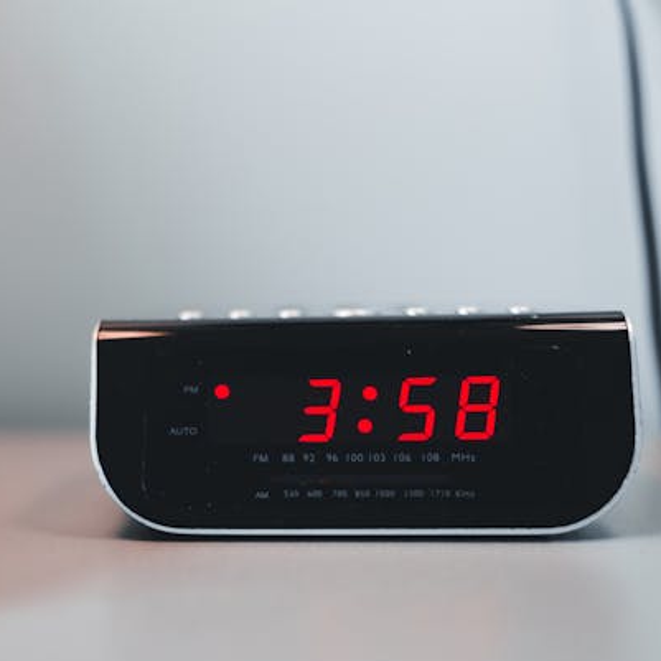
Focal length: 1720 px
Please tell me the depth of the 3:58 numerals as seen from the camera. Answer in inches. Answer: 16.7
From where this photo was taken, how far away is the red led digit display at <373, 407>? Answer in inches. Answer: 16.7
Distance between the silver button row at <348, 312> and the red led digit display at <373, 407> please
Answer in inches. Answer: 1.5
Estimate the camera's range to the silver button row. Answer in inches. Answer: 17.8
